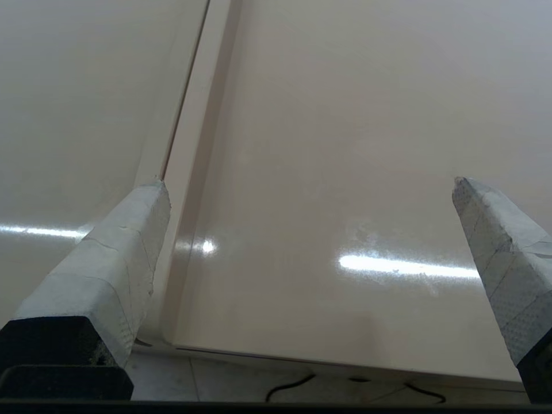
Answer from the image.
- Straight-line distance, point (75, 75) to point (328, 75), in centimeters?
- The distance is about 17.9 cm.
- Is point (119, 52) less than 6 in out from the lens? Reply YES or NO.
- NO
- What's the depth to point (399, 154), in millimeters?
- Roughly 240 mm.
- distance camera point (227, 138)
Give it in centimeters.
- The depth is 24.9 cm.
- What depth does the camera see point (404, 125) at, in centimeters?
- 24.8 cm or so.
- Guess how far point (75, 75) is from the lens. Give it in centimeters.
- Depth: 26.7 cm.
